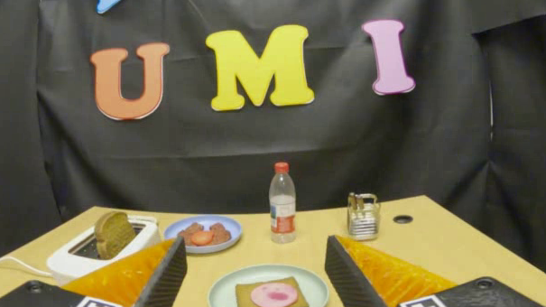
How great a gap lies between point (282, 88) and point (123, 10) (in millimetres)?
702

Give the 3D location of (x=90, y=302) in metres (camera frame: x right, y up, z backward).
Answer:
(-0.062, -0.064, -0.073)

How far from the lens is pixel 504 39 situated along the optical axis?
0.71m

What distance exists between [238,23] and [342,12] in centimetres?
37.5

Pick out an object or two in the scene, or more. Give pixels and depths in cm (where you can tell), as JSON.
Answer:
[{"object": "small metal holder", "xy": [363, 217], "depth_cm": 67.0}, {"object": "blue plate", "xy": [180, 227], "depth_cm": 75.0}, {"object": "water bottle", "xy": [282, 202]}, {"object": "white toaster", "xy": [84, 255], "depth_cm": 31.2}]

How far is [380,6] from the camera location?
88.6cm

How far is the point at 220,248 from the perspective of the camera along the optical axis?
0.64 m

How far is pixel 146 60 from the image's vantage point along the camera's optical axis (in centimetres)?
90.0

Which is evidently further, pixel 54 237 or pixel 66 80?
pixel 66 80

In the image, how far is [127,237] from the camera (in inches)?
15.33

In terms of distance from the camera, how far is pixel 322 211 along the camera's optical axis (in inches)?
35.71

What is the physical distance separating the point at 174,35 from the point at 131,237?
79.9 centimetres

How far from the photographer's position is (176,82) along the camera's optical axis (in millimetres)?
924

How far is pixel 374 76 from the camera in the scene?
3.073 ft

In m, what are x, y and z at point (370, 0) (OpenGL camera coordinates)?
(0.369, 0.627, -0.881)

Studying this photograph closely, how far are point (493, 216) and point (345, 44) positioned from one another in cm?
96.5

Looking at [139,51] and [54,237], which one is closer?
[54,237]
